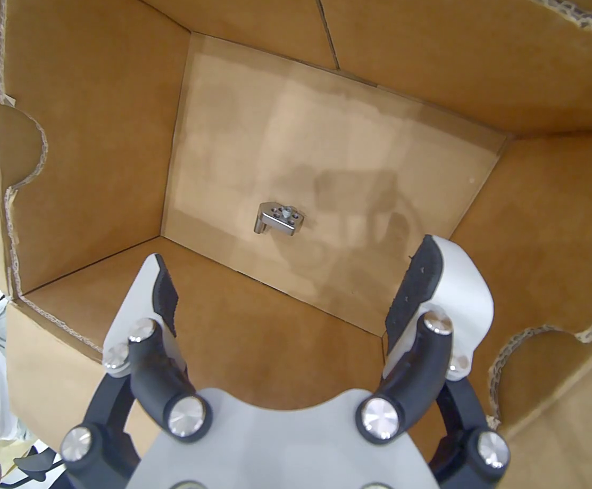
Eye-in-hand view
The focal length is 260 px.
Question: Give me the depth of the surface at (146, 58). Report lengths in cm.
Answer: 20.0 centimeters

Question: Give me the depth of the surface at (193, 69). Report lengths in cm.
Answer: 23.3 centimeters

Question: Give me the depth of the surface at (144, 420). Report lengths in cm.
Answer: 15.6 centimeters

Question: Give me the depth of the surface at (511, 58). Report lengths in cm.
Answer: 9.1 centimeters

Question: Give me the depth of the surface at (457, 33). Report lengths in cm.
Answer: 9.1 centimeters

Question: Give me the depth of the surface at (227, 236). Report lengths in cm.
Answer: 28.7 centimeters

